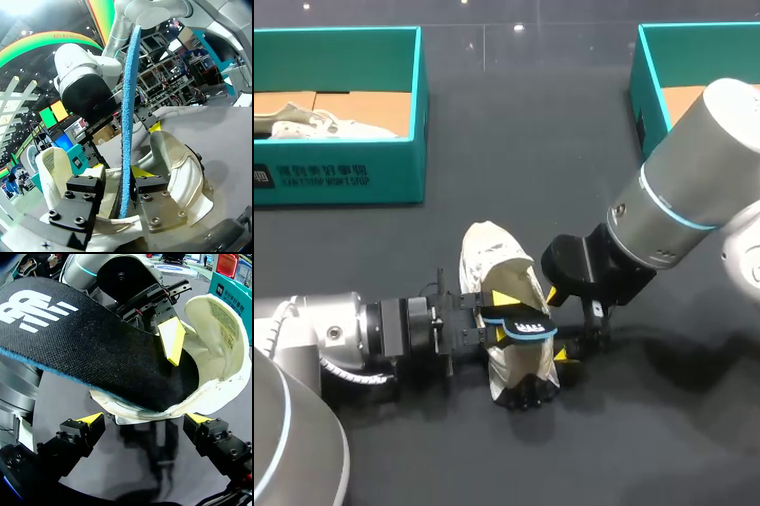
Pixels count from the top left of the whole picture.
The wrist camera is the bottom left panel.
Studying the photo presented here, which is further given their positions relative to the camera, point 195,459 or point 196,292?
point 196,292

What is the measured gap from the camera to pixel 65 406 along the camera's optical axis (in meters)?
0.216

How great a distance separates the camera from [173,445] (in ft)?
0.488

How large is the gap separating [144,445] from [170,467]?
0.062m

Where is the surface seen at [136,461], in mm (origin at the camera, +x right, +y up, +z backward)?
(11, -138, -151)

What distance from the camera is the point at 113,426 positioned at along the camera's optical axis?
0.182 m

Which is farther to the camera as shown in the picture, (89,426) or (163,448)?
(163,448)

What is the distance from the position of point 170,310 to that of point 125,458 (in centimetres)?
22.1

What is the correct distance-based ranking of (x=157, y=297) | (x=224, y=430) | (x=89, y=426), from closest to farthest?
(x=224, y=430) < (x=89, y=426) < (x=157, y=297)

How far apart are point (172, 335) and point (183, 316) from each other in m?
0.257

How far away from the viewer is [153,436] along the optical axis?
0.163 metres

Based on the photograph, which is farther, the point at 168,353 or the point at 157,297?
the point at 157,297

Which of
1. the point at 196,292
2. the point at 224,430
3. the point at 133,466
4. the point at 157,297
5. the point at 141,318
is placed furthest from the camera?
the point at 196,292

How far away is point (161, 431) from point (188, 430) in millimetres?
86

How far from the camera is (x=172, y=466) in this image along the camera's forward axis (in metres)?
0.134

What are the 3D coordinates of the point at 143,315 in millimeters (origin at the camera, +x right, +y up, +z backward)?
(20, 85, -127)

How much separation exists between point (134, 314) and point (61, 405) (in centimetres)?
23.4

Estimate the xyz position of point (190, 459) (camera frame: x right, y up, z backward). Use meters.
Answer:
(0.102, -0.139, -0.130)

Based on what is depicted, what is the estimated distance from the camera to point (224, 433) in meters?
0.047

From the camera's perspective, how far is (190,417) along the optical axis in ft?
0.284

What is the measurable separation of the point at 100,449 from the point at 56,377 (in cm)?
20.4

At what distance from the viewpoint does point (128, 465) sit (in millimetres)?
150
